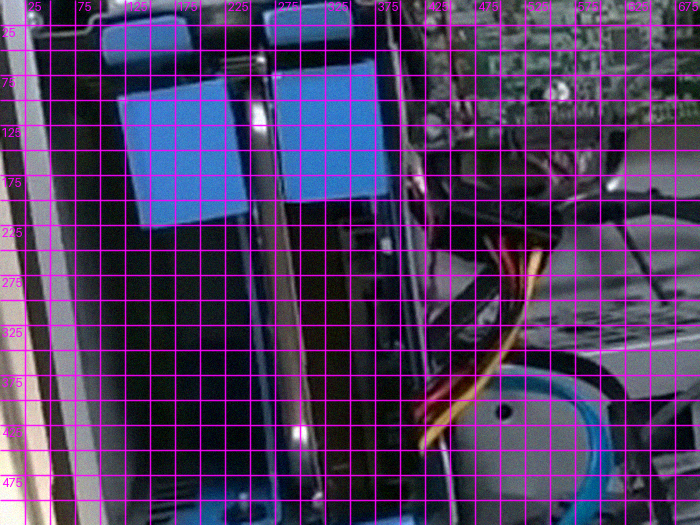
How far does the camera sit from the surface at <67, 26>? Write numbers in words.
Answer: Eight inches
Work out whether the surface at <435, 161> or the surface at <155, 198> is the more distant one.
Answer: The surface at <435, 161>
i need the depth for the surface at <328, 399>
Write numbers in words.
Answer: Eight inches
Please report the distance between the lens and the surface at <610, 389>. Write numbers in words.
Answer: Nine inches
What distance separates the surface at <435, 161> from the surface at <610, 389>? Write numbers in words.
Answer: Five inches
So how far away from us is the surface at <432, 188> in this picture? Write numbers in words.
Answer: Thirteen inches
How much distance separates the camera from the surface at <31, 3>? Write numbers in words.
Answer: Seven inches
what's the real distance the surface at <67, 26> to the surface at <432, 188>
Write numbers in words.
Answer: Seven inches
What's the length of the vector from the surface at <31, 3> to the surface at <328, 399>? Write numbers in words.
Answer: Four inches
